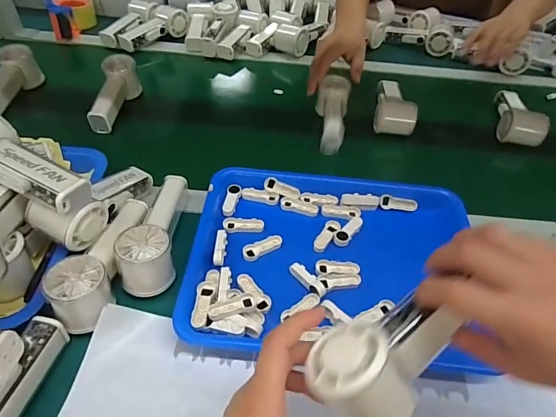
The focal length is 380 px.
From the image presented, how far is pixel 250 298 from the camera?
0.404 m

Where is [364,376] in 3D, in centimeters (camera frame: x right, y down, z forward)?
(5.2, 10.1, 23.1)

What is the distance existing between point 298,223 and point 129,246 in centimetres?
20.5

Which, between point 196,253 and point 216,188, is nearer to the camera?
point 196,253

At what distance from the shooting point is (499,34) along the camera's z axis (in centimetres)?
68.2

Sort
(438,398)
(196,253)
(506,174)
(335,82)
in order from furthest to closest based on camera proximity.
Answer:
(506,174), (335,82), (196,253), (438,398)

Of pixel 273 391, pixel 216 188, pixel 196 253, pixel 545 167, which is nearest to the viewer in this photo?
pixel 273 391

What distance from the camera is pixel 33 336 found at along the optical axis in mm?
347

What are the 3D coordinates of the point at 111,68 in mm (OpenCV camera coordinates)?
(-279, -236, 647)

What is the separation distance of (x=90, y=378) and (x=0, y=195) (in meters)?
0.193

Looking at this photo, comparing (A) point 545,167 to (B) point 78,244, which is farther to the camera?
(A) point 545,167

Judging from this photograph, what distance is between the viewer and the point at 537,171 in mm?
732

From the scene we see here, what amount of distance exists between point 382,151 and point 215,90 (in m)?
0.488

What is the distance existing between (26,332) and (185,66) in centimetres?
82.7

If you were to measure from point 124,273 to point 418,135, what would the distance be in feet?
2.451

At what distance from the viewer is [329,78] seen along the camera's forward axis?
640mm

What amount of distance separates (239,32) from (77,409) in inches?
29.13

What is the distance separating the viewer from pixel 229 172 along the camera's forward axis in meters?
0.510

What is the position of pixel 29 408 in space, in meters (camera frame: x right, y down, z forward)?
(-0.216, 0.174, 0.334)

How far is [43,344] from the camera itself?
344 millimetres

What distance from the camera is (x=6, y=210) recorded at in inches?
14.80

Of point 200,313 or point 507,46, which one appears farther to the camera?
point 507,46

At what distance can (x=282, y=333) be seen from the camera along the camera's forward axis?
24.5 cm
